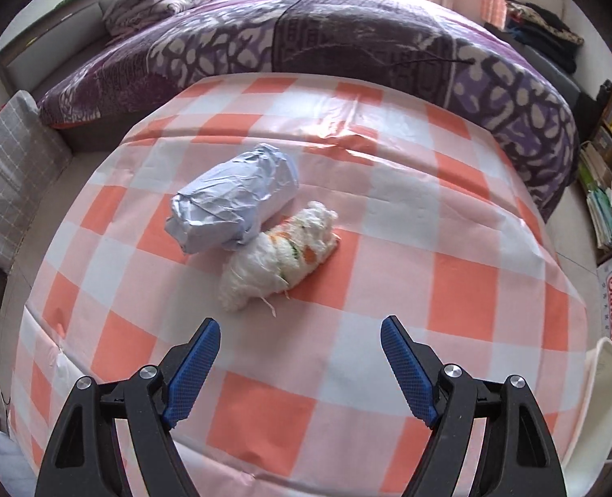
**Question:** Is point (115, 299) nearer the camera than point (406, 385) is?
A) No
B) Yes
**Answer:** A) No

**Question:** What's the range from the camera to point (460, 90)?
A) 9.6 inches
B) 15.5 inches
**Answer:** A) 9.6 inches

**Question:** Point (422, 369) further away than point (153, 153)?
A) Yes
B) No
**Answer:** B) No

**Question:** Would point (358, 324) be more than 10 inches from the camera in this shot?
A) Yes
B) No
**Answer:** B) No

**Question:** Where along the depth axis is point (470, 333), counting from the camera?
A) 11.4 inches
B) 1.1 inches
C) 5.3 inches
D) 2.4 inches
**Answer:** C) 5.3 inches

